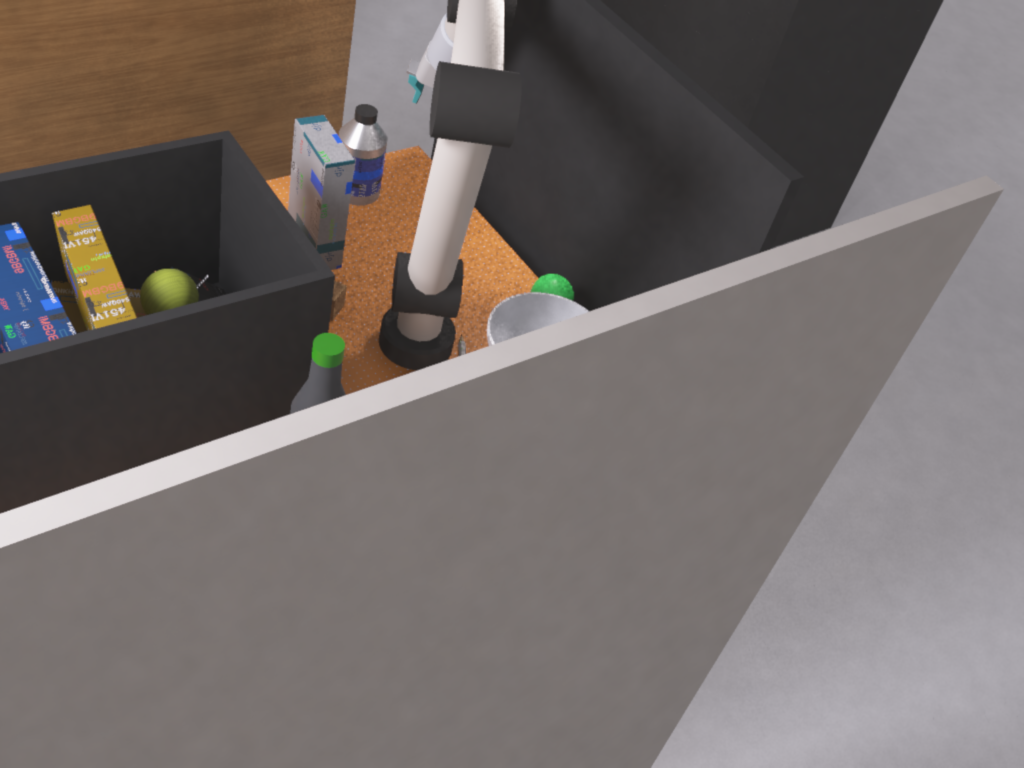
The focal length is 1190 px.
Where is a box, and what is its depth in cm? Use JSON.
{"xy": [91, 269], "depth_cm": 120.1}
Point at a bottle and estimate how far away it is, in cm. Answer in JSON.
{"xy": [365, 153], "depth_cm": 158.9}
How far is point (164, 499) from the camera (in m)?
0.645
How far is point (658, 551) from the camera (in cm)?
115.0
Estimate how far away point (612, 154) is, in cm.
146.9
